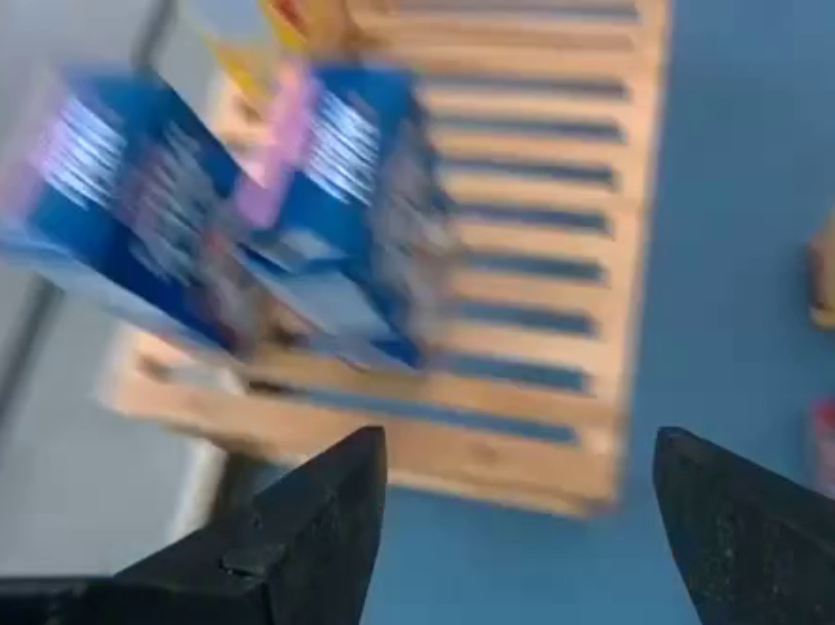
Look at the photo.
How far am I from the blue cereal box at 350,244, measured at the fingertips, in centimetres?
around 9.0 cm
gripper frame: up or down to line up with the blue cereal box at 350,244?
up
